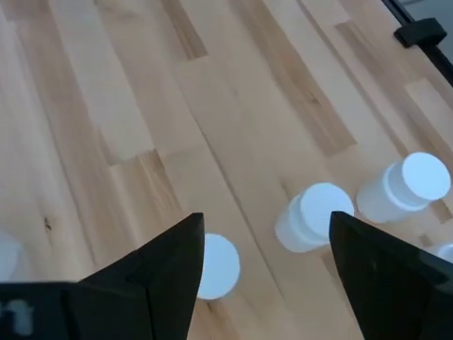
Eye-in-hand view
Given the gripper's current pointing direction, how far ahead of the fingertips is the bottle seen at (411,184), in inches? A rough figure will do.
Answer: Approx. 4in.
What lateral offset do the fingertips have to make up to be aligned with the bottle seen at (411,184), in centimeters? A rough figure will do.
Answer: Roughly 11cm to the right for the bottle seen at (411,184).
